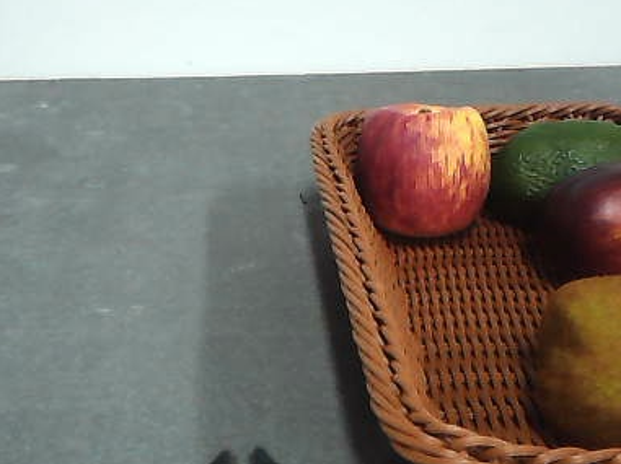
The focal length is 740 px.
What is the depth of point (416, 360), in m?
0.319
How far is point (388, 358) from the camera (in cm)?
24.5
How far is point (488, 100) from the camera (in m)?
0.642
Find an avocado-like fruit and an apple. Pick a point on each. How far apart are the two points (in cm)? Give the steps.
Avocado-like fruit: at (563, 158), depth ~ 38.4 cm
Apple: at (422, 168), depth ~ 37.0 cm
Gap across the image ~ 7.5 cm
Depth gap = 38.4 - 37.0 = 1.4 cm
Distance = sqrt(gap across the image**2 + depth gap**2) = sqrt(7.5**2 + 1.4**2) = 7.6 cm
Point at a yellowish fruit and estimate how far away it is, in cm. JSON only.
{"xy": [620, 358], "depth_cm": 25.0}
